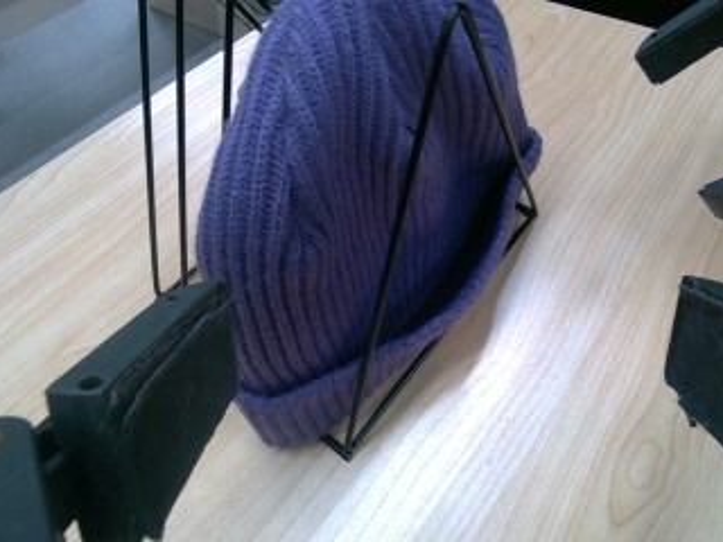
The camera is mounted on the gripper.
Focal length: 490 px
[request] Given pixel (267, 265) and pixel (44, 53), return the one farther from the camera.
[reply] pixel (44, 53)
[request] Out of pixel (455, 251) and the hat at (358, 215), which one is the farther away?
[reply] pixel (455, 251)
[request] Pixel (405, 247) and pixel (507, 179): which one is nearer to the camera?
[reply] pixel (405, 247)
[request] what depth is pixel (161, 44) at
[reply] 161.3 cm
